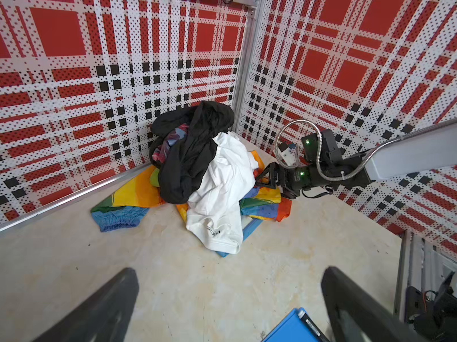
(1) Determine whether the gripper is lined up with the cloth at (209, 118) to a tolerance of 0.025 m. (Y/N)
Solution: N
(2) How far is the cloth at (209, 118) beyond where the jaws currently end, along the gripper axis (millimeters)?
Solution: 420
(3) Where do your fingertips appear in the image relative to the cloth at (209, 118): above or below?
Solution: below
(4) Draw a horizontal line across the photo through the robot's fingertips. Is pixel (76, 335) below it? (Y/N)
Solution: Y
